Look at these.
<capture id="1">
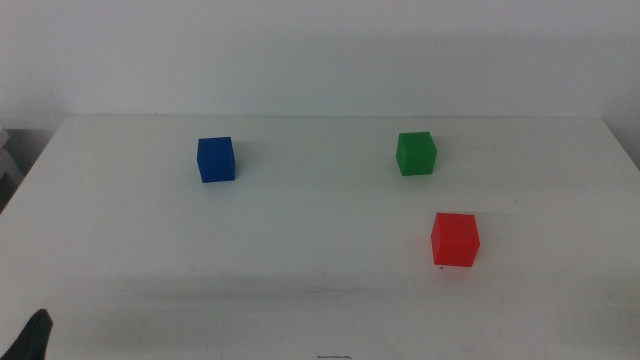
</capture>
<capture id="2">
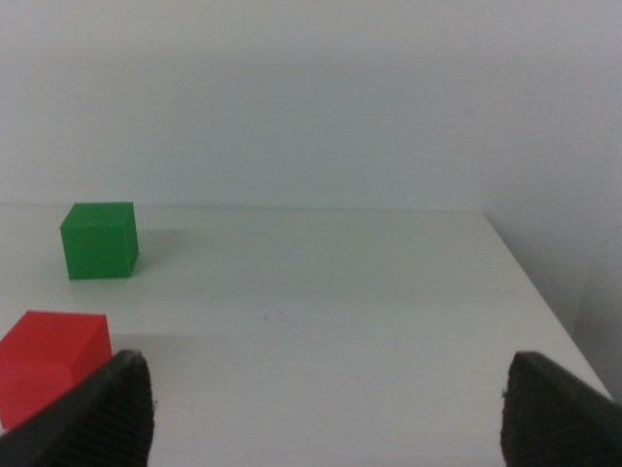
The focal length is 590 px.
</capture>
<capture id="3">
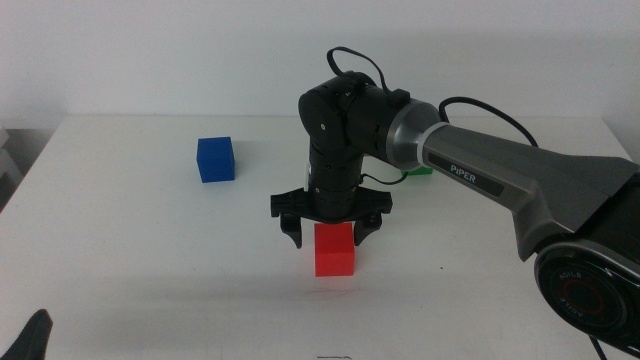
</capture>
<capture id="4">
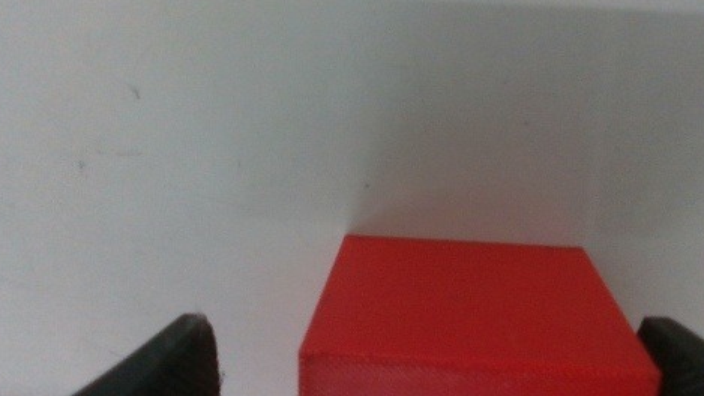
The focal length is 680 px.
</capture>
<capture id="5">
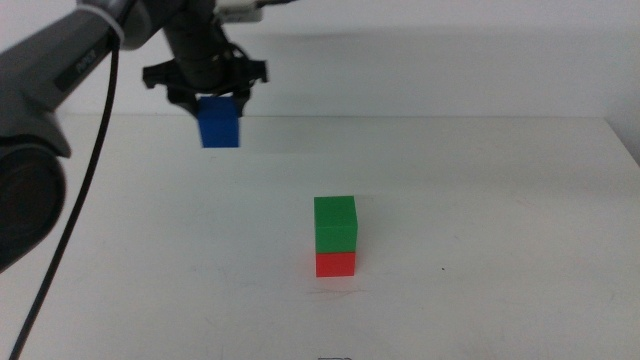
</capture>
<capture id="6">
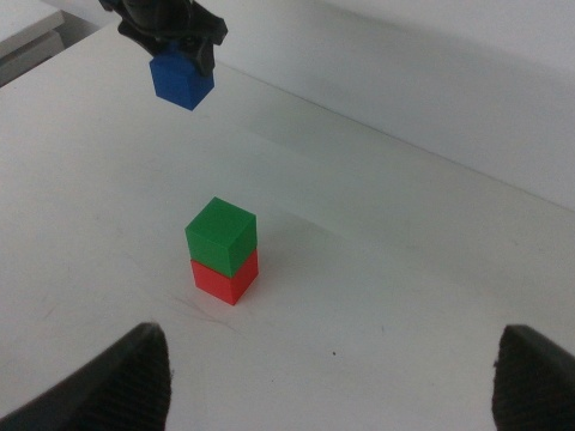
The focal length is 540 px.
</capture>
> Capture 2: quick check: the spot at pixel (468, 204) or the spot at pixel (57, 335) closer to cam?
The spot at pixel (57, 335).
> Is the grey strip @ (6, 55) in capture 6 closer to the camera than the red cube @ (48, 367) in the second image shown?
No.
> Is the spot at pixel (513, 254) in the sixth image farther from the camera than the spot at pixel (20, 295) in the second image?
Yes.
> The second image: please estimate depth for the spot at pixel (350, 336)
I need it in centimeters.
44.4cm.
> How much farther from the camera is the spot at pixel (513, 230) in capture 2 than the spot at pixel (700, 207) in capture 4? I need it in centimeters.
54.4cm.
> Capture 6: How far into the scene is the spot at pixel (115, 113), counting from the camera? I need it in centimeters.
78.0cm.
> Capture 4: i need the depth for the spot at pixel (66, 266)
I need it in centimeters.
15.7cm.
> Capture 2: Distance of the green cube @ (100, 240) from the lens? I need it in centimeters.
49.3cm.
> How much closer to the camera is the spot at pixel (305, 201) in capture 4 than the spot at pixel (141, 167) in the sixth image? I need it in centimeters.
57.0cm.
